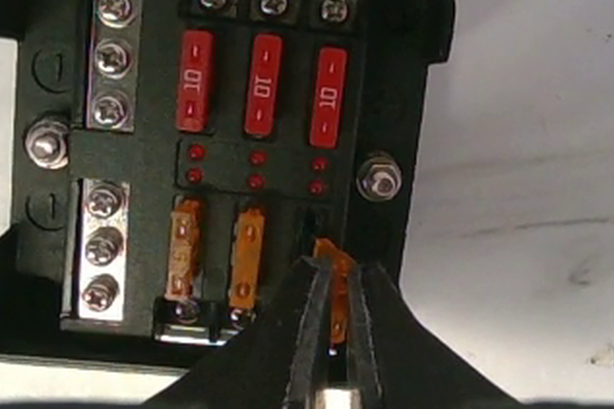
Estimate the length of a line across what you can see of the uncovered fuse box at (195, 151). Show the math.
True span ≈ 8.3 cm
Edge pixels: (14, 141), (412, 165)
Span in the image = √((412 - 14)² + (165 - 141)²) = 399 px
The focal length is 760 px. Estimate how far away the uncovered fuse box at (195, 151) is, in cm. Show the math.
Distance = focal length · true span / span in the image = 760 · 8.3 / 399 = 15.8 cm
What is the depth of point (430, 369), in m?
0.090
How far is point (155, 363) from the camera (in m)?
0.155
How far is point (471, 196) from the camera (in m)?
0.184
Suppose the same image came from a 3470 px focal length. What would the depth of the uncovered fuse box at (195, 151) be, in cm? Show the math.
Distance = focal length · true span / span in the image = 3470 · 8.3 / 399 = 72.2 cm
